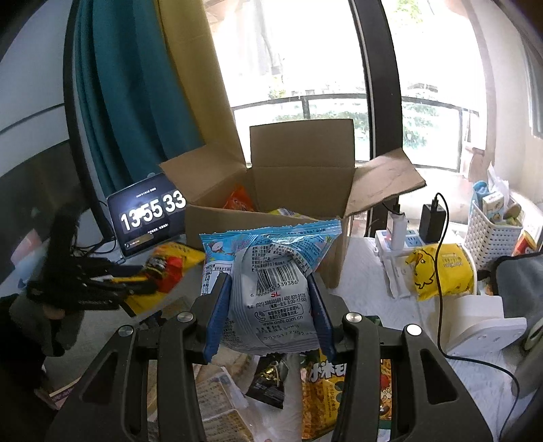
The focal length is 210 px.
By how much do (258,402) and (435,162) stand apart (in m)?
2.196

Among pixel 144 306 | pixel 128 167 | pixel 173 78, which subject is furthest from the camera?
pixel 128 167

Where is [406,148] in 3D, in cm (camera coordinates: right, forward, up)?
(126.0, 153.4, 67.5)

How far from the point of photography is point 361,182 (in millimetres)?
323

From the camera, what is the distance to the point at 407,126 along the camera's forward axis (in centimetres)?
143.3

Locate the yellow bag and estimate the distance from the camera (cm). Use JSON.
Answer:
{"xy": [166, 272], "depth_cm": 25.6}

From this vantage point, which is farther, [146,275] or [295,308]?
[146,275]

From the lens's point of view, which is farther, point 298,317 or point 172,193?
point 172,193

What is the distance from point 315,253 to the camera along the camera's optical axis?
0.390 ft

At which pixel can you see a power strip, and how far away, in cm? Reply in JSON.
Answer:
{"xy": [394, 252], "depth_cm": 32.2}

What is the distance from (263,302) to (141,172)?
595 millimetres

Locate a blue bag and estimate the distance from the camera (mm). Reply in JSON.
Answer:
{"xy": [268, 289], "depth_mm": 103}

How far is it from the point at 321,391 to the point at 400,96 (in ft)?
1.654

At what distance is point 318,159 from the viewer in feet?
1.501

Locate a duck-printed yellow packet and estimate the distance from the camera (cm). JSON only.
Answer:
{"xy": [438, 272], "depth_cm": 20.4}

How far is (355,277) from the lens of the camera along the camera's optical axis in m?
0.325

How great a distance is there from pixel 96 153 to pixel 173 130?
317 mm

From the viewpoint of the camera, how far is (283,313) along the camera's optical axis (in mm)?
96

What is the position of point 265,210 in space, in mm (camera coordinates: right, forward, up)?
(-10, 564, 31)

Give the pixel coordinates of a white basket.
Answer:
[492, 238]

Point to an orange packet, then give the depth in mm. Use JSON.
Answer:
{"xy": [238, 201], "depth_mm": 477}

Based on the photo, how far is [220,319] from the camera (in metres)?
0.085

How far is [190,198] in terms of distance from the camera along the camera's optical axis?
1.196 feet
